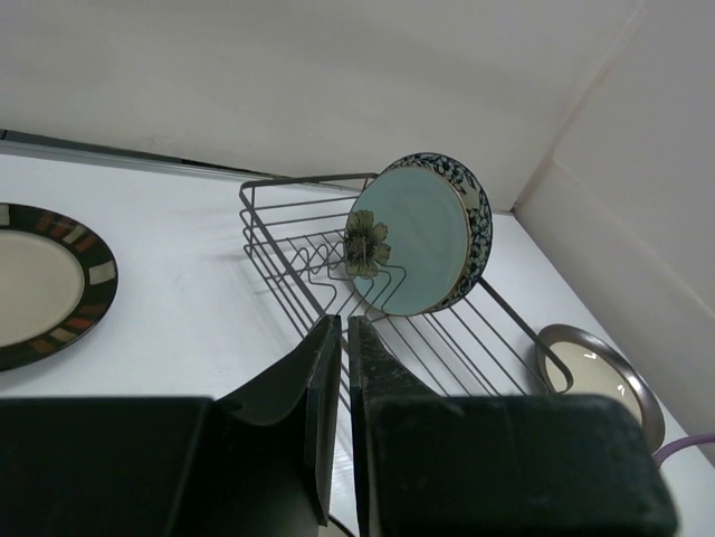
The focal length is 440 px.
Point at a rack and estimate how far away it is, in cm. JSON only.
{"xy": [453, 347], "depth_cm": 63.2}
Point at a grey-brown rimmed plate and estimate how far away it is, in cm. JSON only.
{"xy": [601, 371], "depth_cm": 70.5}
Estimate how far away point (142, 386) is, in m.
0.420
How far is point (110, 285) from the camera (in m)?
0.462
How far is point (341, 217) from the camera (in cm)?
75.5
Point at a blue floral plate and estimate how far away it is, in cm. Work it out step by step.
Pixel: (418, 228)
Opposite edges: (418, 153), (418, 313)
Size in pixels = 313 - 153 = 160 px
True size ~ 21.0 cm
Depth = focal length * true size / size in pixels = 440 * 21.0 / 160 = 57.8 cm
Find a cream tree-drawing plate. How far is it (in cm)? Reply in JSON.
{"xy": [58, 269], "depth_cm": 46.4}
